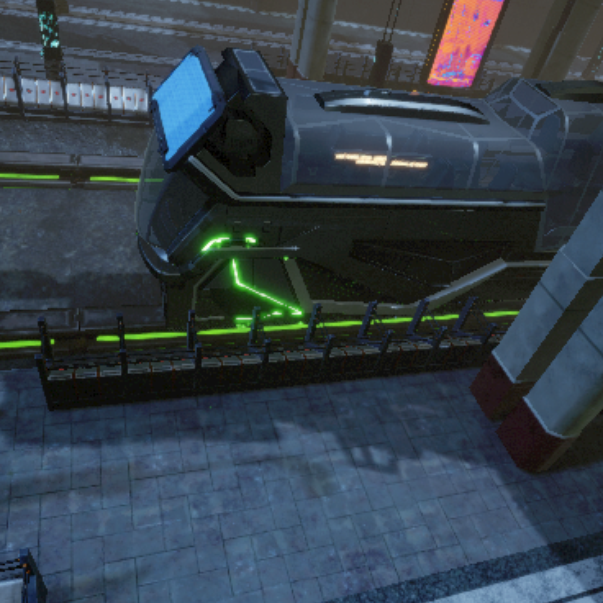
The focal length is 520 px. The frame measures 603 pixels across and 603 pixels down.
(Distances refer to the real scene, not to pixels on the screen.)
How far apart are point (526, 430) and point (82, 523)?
7547 millimetres

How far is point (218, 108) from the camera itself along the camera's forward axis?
25.9ft

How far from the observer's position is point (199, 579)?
7.08 meters

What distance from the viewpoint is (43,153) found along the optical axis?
51.2 feet

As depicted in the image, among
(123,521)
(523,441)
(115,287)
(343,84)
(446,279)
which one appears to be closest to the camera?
(123,521)

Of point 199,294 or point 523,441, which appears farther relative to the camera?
point 199,294

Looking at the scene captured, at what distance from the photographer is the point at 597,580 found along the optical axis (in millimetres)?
8082

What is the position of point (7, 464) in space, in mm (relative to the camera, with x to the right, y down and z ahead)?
(-4504, 2533, 7916)

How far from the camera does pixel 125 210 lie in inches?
611

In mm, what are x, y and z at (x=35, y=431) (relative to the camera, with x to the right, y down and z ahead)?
(-4315, 2152, 8425)

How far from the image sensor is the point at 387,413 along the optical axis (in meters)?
10.0

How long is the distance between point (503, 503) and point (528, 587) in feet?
4.74

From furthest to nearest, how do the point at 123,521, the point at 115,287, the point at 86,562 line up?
the point at 115,287, the point at 123,521, the point at 86,562

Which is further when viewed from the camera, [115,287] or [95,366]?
[115,287]

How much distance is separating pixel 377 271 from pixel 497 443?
13.6 feet

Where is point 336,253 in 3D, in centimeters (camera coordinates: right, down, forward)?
(68, -86, 1005)

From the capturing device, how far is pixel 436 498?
8.75 m

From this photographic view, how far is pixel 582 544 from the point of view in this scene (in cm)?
855

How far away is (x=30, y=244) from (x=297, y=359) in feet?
26.9

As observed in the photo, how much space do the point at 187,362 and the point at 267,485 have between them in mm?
2570

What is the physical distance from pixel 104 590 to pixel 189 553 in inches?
47.4

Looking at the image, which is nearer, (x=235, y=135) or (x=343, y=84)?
(x=235, y=135)

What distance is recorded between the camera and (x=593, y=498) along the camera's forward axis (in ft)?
30.6
